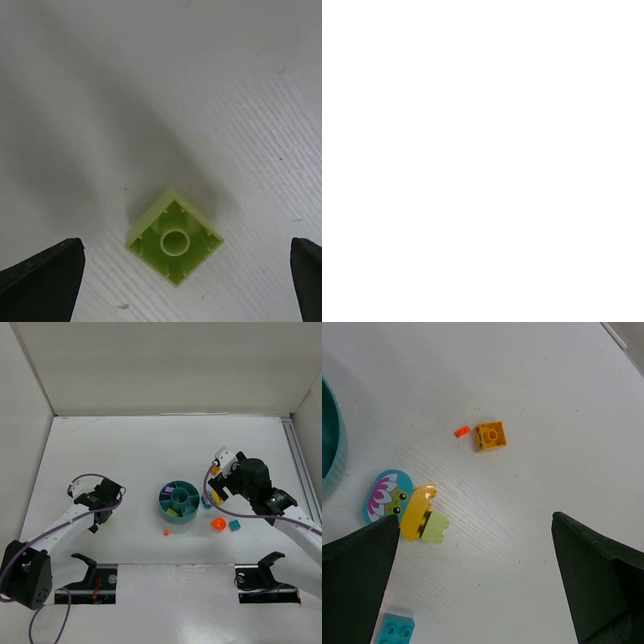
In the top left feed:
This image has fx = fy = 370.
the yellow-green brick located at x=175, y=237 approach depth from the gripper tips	0.5 in
